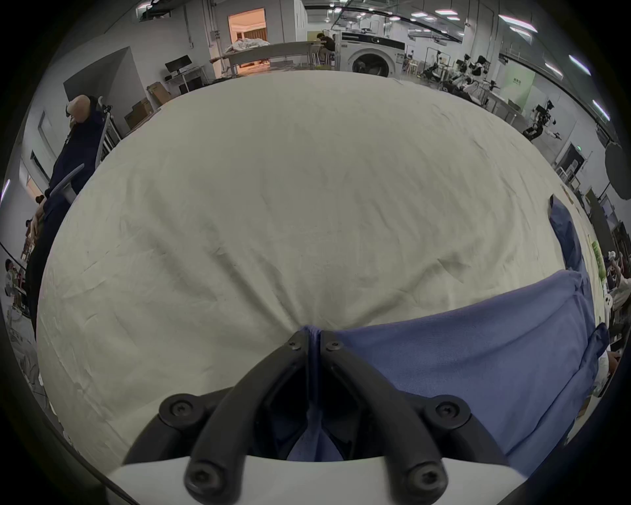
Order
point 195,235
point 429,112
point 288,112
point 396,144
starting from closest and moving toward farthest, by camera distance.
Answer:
point 195,235, point 396,144, point 288,112, point 429,112

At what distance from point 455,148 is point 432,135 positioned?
1.48 inches

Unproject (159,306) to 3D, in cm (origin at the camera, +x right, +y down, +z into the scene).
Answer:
(-11.5, 4.0, 10.2)

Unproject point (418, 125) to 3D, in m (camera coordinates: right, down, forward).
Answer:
(0.160, -0.199, 0.216)

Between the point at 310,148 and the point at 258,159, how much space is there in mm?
53

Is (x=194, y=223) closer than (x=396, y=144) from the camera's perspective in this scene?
Yes

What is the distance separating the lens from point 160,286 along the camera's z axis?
107mm

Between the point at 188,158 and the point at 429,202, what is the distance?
0.270 m

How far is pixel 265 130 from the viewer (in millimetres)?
191

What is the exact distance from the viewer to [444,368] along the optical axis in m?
0.093

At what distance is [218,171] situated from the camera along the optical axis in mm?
157

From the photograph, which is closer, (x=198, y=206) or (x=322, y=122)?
(x=198, y=206)

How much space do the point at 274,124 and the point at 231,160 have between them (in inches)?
3.22

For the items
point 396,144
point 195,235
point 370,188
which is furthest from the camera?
point 396,144

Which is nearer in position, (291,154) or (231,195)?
(231,195)

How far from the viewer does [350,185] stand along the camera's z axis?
147mm

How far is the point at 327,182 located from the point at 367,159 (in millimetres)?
54

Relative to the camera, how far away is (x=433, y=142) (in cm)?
19.1

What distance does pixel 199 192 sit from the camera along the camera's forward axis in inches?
5.64

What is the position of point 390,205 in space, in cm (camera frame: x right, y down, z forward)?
(6.3, -4.0, 14.6)

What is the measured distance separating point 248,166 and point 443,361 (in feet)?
0.745

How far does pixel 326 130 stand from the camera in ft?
0.619

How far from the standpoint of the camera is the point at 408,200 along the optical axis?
0.484ft
